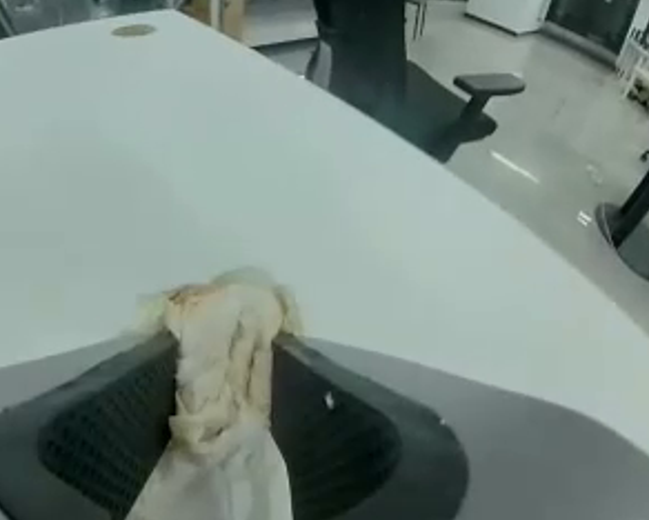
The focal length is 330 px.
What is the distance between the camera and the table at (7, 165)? The camera is 13 cm from the table at (7, 165).
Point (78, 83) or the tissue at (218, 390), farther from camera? Point (78, 83) is more distant.
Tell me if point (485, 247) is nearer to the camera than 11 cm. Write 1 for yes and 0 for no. 0
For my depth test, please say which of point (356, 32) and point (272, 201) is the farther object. Point (356, 32) is further.
